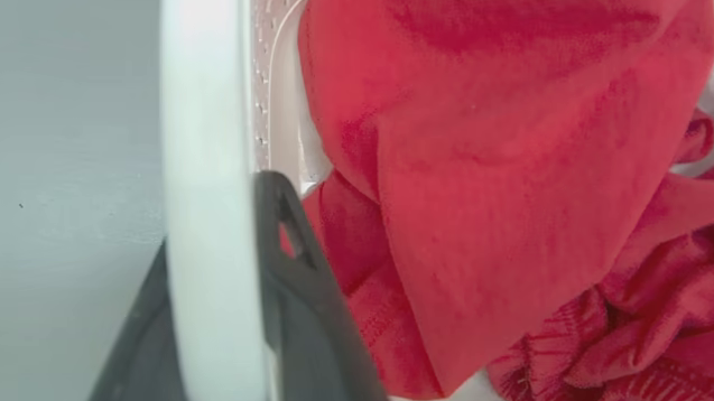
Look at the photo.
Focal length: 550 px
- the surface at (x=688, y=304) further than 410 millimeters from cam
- No
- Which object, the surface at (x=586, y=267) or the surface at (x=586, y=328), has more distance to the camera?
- The surface at (x=586, y=328)
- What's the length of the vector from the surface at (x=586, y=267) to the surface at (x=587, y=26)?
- 67 millimeters
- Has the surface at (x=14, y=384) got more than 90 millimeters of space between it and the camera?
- Yes
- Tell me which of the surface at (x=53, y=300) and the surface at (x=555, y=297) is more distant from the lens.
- The surface at (x=53, y=300)
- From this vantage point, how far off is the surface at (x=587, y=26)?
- 166 millimeters
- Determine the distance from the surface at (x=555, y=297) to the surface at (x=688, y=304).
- 50 millimeters
